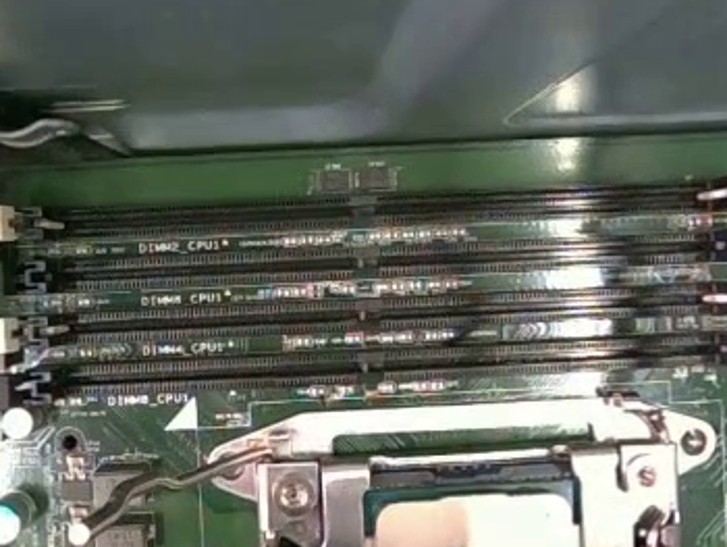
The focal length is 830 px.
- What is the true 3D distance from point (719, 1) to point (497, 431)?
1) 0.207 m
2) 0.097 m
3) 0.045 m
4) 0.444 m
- 2) 0.097 m
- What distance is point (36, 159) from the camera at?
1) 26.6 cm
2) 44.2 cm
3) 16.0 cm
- 3) 16.0 cm
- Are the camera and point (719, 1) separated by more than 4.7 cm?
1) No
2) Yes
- 2) Yes
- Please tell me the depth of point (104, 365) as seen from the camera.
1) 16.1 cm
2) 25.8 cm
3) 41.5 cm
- 1) 16.1 cm
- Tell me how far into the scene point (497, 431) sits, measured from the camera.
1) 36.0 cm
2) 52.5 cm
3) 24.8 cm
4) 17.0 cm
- 4) 17.0 cm
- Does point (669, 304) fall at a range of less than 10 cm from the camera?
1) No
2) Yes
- 1) No
